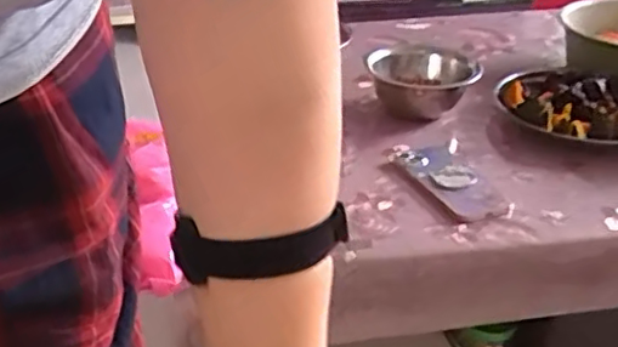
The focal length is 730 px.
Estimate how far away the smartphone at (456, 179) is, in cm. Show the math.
Edge pixels: (408, 148), (489, 218)
Real size across the line of sight ≈ 14.1 cm
Size in pixels = sqrt((489 - 408)^2 + (218 - 148)^2) = 107 px
Distance from the camera = focal length * real size / size in pixels = 730 * 14.1 / 107 = 96.2 cm
